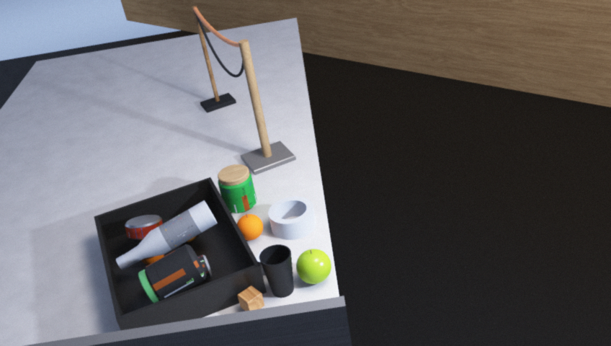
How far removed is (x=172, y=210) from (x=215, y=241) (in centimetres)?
17.5

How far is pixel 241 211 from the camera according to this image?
1630 millimetres

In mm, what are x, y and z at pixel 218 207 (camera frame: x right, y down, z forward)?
(-219, 88, 1641)

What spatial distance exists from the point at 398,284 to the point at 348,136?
4.226 feet

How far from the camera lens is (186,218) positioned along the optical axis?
143.9 centimetres

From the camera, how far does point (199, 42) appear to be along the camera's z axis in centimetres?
272.9

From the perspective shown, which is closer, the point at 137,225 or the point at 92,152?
the point at 137,225

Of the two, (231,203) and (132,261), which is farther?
(231,203)

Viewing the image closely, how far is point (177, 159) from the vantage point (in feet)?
6.294

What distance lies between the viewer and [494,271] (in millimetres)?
2674

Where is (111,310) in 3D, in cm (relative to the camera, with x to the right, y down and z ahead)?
(-42.0, 29.7, 140.5)

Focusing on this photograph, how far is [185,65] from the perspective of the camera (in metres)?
2.534

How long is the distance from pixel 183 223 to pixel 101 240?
0.704ft

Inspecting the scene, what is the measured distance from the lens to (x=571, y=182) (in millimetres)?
3102

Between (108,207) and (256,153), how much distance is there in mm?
428

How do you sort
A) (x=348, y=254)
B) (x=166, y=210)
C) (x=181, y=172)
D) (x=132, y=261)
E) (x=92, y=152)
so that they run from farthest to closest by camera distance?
(x=348, y=254), (x=92, y=152), (x=181, y=172), (x=166, y=210), (x=132, y=261)

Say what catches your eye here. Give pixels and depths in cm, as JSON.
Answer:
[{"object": "cup", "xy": [278, 272], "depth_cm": 131.0}, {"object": "can", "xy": [142, 225], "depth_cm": 148.5}]

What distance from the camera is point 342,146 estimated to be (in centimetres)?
369.9
